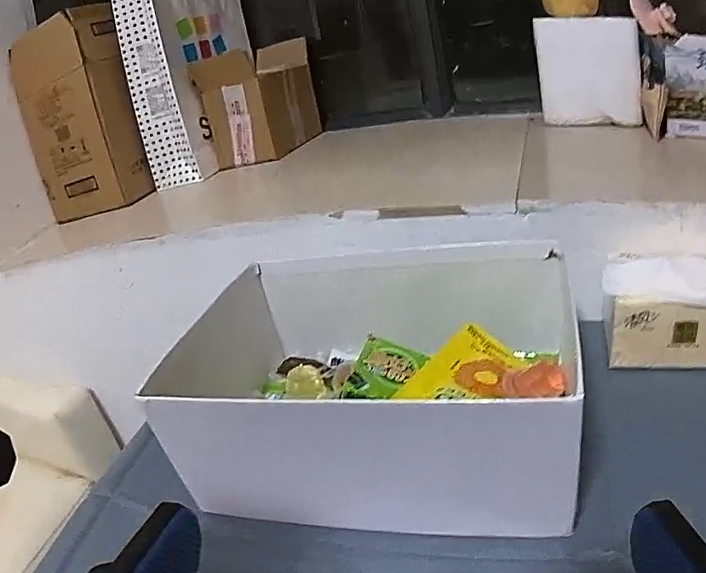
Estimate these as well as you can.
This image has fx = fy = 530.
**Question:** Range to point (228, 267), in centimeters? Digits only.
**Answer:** 62.6

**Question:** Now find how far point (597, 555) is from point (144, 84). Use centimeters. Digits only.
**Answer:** 93.4

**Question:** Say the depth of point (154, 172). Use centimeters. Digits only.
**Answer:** 91.4

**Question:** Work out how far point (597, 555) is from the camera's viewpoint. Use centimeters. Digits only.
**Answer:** 26.6

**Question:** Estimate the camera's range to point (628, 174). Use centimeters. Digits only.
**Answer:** 50.8

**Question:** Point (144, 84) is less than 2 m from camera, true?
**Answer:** yep

